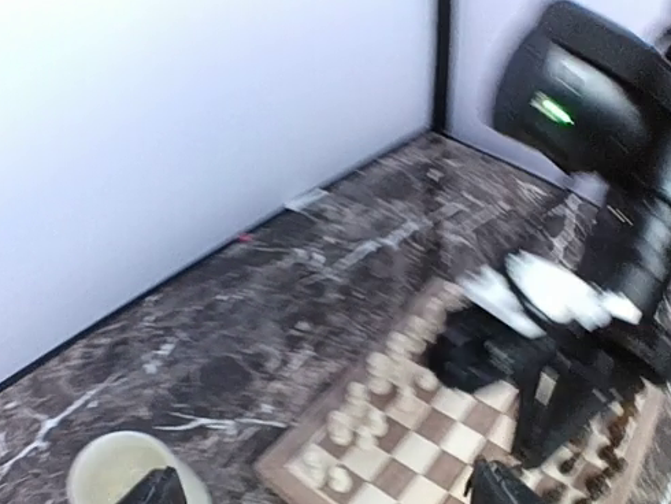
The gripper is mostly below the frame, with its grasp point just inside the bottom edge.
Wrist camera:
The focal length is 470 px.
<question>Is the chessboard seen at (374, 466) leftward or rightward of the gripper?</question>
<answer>I'm going with right.</answer>
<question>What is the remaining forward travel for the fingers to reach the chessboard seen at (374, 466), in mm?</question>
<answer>192mm or so.</answer>
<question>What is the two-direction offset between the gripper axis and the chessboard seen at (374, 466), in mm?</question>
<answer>Move 46mm right and 229mm down.</answer>
